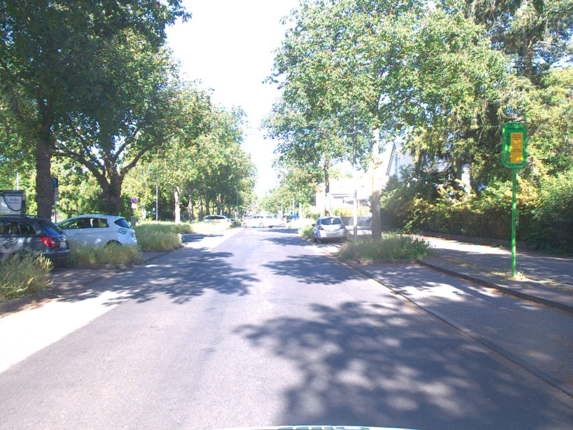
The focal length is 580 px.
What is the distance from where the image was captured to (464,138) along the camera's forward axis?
30.5m

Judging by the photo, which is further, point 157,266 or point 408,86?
point 408,86

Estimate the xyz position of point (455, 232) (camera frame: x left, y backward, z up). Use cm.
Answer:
(-884, -3016, -88)

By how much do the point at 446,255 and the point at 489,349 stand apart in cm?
1242

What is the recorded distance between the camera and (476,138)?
96.5 ft

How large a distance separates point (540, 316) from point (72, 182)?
46606 mm

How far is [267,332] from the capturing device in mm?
7622

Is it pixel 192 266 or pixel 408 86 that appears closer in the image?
pixel 192 266

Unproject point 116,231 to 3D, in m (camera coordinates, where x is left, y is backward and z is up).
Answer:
(6.27, -21.45, -0.58)

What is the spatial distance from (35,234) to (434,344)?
1195cm

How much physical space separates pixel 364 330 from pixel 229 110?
5332 centimetres

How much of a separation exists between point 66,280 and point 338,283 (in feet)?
21.9

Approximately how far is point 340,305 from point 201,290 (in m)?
3.16

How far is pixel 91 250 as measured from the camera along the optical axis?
1821 cm

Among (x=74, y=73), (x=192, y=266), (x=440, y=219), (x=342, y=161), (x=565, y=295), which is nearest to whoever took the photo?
(x=565, y=295)

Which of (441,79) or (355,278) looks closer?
(355,278)

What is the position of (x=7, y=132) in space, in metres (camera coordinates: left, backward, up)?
(12.17, -25.36, 3.45)

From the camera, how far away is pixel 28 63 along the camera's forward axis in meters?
12.7

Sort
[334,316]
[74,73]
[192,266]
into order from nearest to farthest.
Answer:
[334,316] < [74,73] < [192,266]

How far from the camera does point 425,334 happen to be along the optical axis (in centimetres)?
787

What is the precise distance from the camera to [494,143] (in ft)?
106

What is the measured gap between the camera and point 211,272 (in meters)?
15.9

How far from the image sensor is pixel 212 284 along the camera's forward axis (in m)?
12.8
